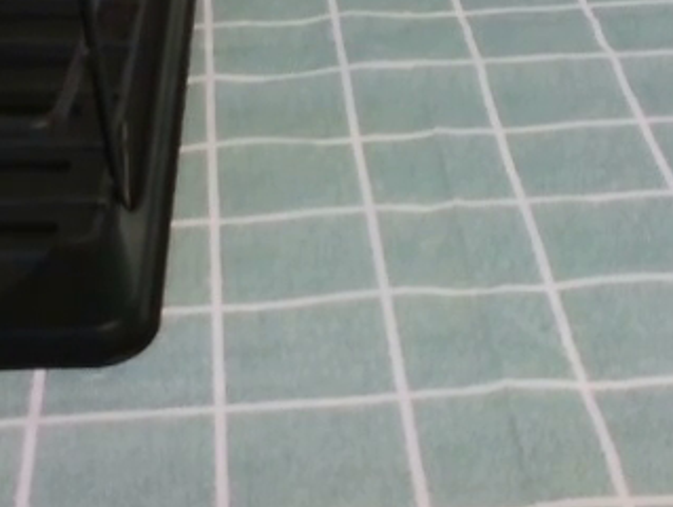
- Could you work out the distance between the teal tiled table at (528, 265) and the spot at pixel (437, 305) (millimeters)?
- About 34 mm
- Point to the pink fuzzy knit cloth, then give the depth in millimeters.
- No pink fuzzy knit cloth in view, so I can't say.
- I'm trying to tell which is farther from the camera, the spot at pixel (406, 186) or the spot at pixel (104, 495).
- The spot at pixel (406, 186)
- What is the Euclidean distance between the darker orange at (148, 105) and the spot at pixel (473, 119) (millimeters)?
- I'd need a view that shows the darker orange, and this one doesn't.
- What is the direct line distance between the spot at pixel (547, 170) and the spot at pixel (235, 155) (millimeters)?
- About 105 mm
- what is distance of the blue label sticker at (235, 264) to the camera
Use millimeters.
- I can't see the blue label sticker here.
